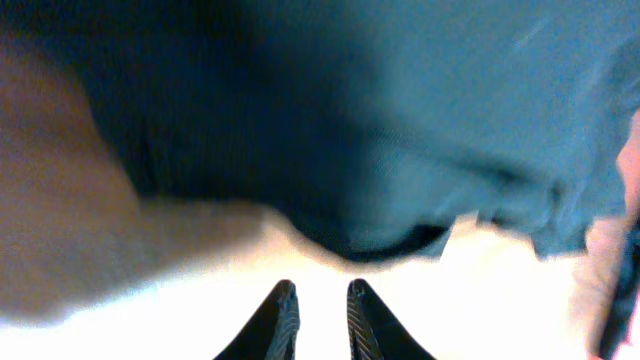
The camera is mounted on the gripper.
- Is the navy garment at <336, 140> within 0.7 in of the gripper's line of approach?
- nope
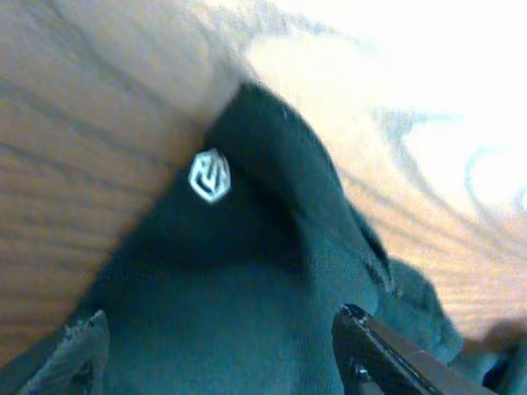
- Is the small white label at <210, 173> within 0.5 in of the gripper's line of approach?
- nope
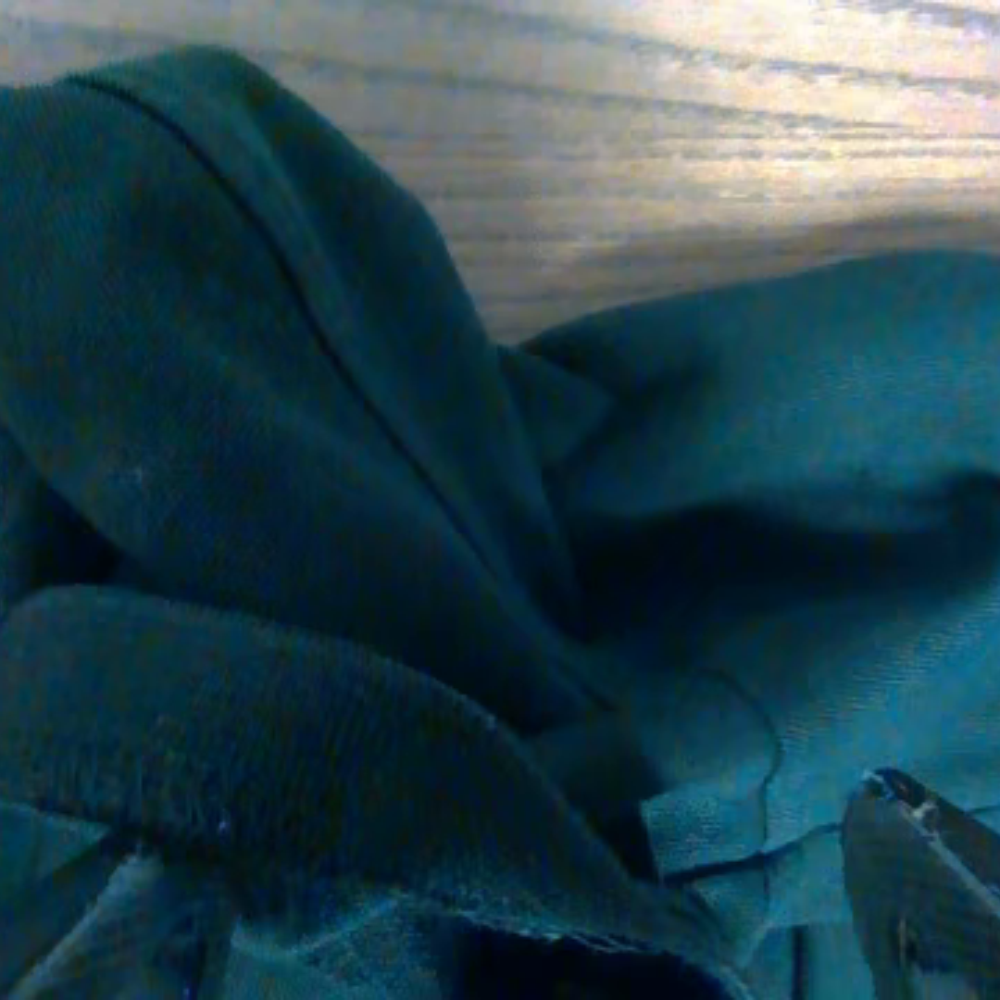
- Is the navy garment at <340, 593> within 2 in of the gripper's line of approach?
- yep
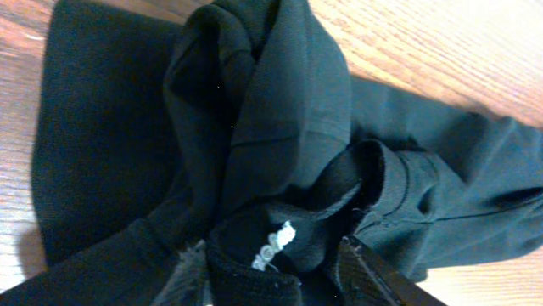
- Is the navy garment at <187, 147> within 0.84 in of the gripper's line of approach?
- nope
